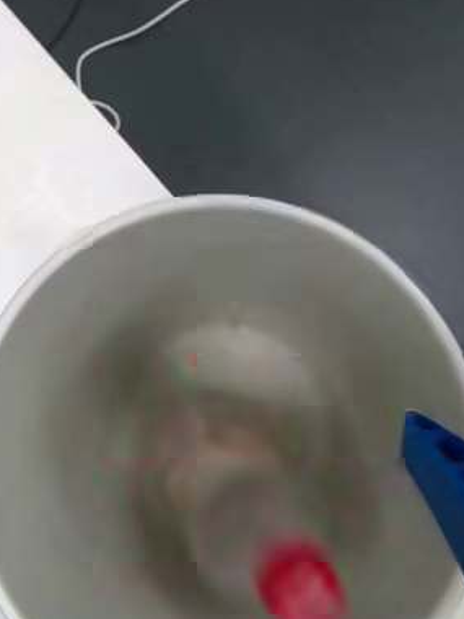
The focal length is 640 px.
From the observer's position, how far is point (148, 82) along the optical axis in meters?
1.346

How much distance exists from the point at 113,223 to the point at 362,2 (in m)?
1.308

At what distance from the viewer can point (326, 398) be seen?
0.398 meters

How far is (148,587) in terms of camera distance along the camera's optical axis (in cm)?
35.0

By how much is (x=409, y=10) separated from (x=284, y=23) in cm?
26.8

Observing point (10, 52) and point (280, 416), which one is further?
point (10, 52)

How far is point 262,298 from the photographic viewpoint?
37.3 cm

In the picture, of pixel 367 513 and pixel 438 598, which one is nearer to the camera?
pixel 438 598

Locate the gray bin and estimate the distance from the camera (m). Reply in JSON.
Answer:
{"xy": [43, 461], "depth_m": 0.325}

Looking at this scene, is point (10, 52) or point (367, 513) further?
point (10, 52)

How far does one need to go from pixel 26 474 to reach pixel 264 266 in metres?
0.155

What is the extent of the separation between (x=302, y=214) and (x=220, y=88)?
1148 millimetres

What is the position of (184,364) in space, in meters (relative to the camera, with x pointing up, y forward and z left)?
(-0.036, 0.431, 0.032)

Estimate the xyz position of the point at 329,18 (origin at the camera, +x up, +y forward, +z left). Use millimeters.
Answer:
(631, 1365, -213)

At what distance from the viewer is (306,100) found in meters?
1.329

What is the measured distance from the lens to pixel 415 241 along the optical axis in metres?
1.266

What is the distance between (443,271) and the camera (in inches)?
49.39

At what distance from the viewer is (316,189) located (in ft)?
4.239

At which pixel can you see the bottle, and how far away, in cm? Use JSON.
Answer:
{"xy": [293, 583], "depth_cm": 32.0}
